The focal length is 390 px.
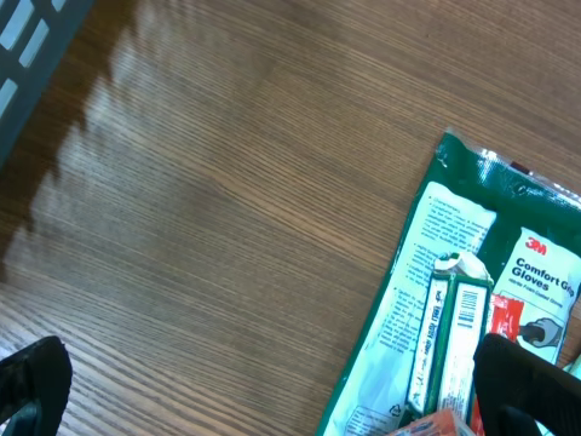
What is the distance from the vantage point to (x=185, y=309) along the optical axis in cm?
25.7

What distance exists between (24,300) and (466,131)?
0.328 metres

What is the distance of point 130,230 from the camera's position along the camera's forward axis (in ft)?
0.842

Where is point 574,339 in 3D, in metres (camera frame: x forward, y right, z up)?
(0.294, 0.209, -0.090)

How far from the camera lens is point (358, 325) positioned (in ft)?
0.892

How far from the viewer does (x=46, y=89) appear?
25.7 centimetres

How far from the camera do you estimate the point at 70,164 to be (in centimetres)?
25.5

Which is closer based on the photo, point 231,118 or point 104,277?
point 104,277

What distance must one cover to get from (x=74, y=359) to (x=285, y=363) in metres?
0.137

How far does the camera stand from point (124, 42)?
10.50 inches

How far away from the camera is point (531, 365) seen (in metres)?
0.075

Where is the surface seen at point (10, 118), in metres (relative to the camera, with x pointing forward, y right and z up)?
(0.233, -0.172, 0.061)

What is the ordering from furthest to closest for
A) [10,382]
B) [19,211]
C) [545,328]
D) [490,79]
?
[490,79]
[545,328]
[19,211]
[10,382]

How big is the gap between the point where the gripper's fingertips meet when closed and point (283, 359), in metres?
0.179

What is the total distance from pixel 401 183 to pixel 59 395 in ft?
0.809

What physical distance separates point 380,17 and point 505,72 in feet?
0.343

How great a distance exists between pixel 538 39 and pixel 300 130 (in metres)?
0.204

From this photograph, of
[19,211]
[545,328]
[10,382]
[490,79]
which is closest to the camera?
[10,382]

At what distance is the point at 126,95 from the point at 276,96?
0.338 feet

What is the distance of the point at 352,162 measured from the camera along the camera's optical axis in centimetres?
28.1

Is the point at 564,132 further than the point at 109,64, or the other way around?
the point at 564,132

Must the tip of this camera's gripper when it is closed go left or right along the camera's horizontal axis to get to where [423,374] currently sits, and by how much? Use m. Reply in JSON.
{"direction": "right", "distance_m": 0.088}

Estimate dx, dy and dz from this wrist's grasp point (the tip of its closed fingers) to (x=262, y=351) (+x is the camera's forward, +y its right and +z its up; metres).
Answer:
(0.167, -0.015, -0.055)

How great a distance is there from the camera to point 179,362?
10.01 inches

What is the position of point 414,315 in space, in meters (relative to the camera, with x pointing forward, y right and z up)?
(0.263, 0.082, -0.065)

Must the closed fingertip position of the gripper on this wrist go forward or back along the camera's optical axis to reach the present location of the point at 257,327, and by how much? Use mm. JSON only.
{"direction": "forward", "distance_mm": 168}

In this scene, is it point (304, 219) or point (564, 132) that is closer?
point (304, 219)
